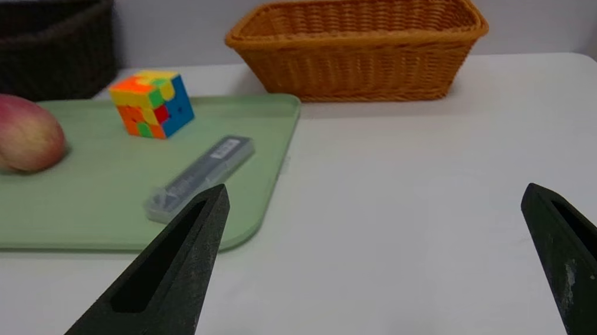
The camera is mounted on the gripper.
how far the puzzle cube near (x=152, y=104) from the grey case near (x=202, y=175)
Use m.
The distance is about 0.127 m.
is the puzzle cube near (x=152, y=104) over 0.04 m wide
Yes
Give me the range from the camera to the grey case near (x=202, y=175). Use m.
Approximately 0.338 m.
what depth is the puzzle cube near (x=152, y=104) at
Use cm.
Close to 40.0 cm.
